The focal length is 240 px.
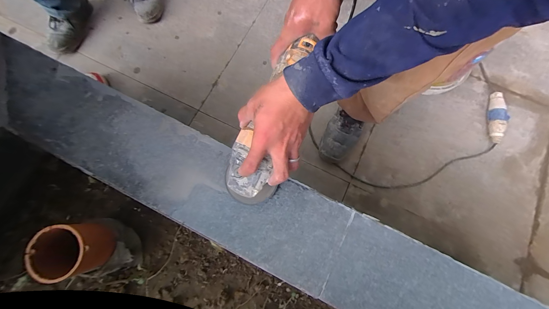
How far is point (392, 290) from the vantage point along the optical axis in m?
0.376

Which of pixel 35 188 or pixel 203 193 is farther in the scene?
pixel 35 188

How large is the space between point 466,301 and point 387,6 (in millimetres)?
439

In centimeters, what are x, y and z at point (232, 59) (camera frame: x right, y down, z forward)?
(-16.2, -36.9, 93.2)

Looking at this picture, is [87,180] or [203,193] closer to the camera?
[203,193]

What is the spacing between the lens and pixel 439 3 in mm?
210

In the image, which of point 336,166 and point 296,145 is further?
point 336,166

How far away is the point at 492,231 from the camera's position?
779 millimetres

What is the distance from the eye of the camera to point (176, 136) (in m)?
0.434

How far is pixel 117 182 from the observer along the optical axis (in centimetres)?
41.5

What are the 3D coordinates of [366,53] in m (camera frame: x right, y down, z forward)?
(0.094, -0.103, 0.245)

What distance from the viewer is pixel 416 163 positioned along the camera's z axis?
836 mm

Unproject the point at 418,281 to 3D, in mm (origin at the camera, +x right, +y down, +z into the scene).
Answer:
(226, 199, 378)

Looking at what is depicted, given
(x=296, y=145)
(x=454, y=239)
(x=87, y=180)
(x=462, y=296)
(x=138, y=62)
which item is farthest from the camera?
(x=138, y=62)

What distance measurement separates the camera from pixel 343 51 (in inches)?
10.01

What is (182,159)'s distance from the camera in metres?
0.422

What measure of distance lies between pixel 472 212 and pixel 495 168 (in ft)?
0.620

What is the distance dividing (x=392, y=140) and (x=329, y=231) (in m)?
0.595

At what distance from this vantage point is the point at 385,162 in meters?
0.835

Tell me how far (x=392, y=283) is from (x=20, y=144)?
737 millimetres

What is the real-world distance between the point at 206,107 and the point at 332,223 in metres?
0.656

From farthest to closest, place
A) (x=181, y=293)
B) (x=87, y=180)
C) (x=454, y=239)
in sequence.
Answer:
(x=454, y=239), (x=87, y=180), (x=181, y=293)

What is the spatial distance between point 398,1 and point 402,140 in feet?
2.369
